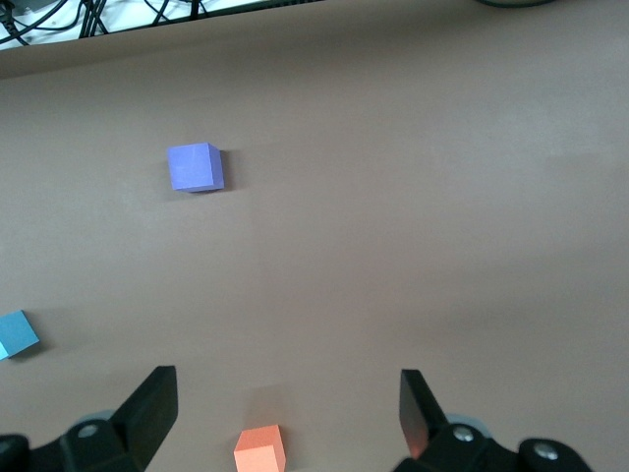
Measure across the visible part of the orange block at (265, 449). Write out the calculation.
True size ≈ 7.4 cm
Opposite edges: (234, 455), (282, 447)
Size in pixels = sqrt((282 - 234)^2 + (455 - 447)^2) = 49 px
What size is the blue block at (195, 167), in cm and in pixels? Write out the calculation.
True size ≈ 7.2 cm
Opposite edges: (170, 171), (221, 164)
Size in pixels = sqrt((221 - 170)^2 + (171 - 164)^2) = 51 px
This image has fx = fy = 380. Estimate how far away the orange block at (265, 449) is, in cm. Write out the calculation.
Distance from the camera = focal length * true size / size in pixels = 380 * 7.4 / 49 = 57.4 cm
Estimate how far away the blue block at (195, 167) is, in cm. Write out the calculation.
Distance from the camera = focal length * true size / size in pixels = 380 * 7.2 / 51 = 53.6 cm
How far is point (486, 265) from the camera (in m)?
0.597
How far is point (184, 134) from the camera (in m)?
0.591
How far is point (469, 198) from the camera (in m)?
0.592
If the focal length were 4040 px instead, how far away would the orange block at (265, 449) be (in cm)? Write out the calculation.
Distance from the camera = focal length * true size / size in pixels = 4040 * 7.4 / 49 = 610.1 cm
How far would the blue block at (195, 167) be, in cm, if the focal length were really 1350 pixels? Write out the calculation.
Distance from the camera = focal length * true size / size in pixels = 1350 * 7.2 / 51 = 190.6 cm
